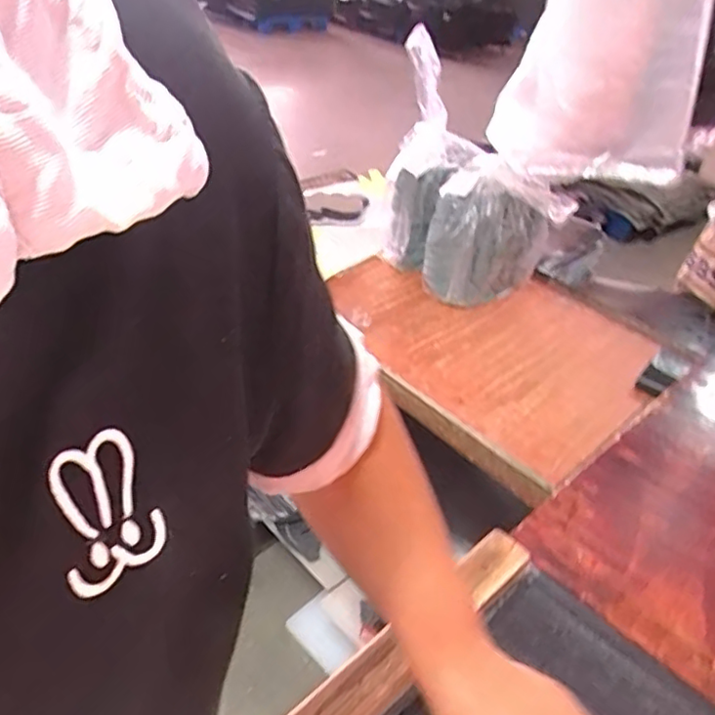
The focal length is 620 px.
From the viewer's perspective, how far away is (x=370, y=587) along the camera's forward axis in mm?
348

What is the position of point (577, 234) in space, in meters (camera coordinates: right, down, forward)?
(0.757, -0.421, 2.147)

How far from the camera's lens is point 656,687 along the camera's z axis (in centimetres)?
41.0

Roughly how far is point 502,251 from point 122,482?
1051 millimetres

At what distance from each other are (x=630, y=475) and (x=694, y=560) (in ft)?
0.313

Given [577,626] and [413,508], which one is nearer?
[413,508]

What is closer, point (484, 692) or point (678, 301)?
point (484, 692)

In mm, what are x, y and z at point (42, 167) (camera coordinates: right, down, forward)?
(-74, -44, 146)

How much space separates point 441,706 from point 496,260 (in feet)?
3.054

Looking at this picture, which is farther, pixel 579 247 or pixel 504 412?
pixel 579 247

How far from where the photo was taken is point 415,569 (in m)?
0.332

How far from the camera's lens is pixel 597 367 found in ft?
3.526

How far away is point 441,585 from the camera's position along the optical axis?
33.3 cm

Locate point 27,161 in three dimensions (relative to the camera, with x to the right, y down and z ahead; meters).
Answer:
(-0.076, -0.045, 0.144)

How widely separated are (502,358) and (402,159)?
1.453 feet

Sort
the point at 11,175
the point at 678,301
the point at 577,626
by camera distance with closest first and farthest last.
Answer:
1. the point at 11,175
2. the point at 577,626
3. the point at 678,301

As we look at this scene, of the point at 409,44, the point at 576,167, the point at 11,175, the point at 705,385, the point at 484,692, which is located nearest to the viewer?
the point at 11,175

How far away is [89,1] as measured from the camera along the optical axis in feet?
0.520

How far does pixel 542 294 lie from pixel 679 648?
2.718 ft

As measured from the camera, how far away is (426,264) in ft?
3.813

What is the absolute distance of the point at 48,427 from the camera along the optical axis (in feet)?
0.509

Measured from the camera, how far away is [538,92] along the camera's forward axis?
0.854 metres

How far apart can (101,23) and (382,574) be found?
0.285m
